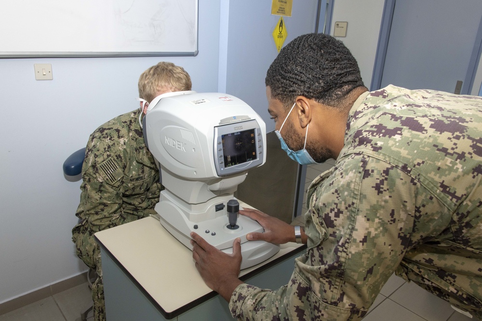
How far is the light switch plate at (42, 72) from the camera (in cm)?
166.2
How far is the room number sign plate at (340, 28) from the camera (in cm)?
412.9
